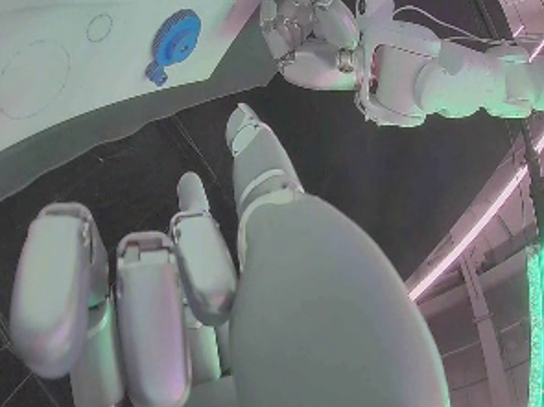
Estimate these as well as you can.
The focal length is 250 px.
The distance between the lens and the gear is 0.224 m.
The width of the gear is 0.059 m.
